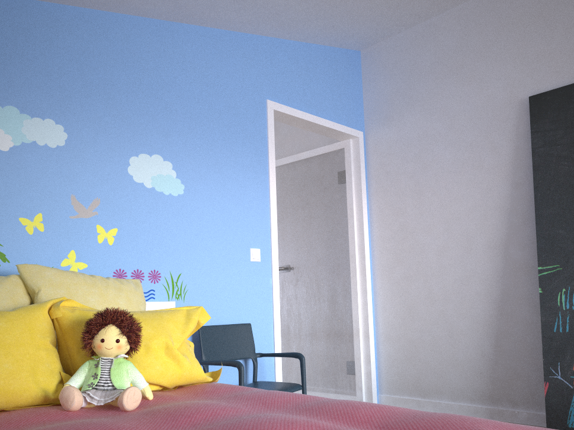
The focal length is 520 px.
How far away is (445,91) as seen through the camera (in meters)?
3.78

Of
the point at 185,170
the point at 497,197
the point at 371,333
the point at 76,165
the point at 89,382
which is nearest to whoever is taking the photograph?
the point at 89,382

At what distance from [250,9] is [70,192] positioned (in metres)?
1.50

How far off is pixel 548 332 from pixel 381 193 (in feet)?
5.24

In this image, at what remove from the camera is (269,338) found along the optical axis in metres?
3.22

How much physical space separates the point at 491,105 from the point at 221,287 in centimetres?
214

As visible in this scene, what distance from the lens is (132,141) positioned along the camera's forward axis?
2.77m

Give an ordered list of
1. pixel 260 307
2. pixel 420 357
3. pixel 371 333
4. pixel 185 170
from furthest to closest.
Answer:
pixel 371 333 → pixel 420 357 → pixel 260 307 → pixel 185 170

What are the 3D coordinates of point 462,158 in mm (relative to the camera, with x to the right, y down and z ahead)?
(1207, -384, 3627)

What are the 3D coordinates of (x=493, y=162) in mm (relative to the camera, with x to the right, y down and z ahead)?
(1353, -340, 3468)

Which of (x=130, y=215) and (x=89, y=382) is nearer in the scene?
(x=89, y=382)

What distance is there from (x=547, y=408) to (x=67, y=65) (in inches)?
122

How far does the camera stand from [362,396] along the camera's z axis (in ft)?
12.7

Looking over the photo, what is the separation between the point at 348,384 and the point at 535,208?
6.15ft

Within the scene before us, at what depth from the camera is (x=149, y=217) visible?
277 centimetres

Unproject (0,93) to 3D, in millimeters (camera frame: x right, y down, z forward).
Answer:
(-1265, -537, 2349)

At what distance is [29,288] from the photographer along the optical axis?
6.82 ft

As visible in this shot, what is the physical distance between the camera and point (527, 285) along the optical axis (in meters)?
3.22

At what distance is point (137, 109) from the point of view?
9.26 ft

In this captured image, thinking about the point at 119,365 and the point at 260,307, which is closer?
the point at 119,365

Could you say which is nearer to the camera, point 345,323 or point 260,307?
point 260,307

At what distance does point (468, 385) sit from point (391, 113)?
2.07 m

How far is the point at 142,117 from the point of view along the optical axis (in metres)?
2.84
